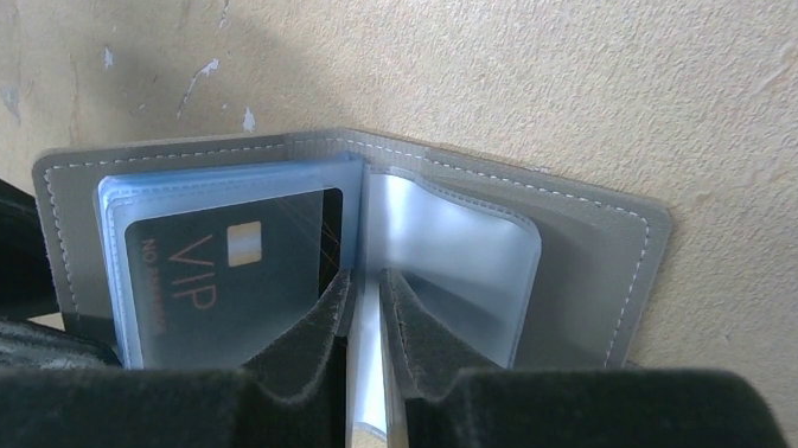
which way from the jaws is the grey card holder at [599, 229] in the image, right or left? Right
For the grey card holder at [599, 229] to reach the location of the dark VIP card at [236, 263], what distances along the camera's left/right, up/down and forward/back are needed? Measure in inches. 3 inches left, 0 inches down and 0 inches forward
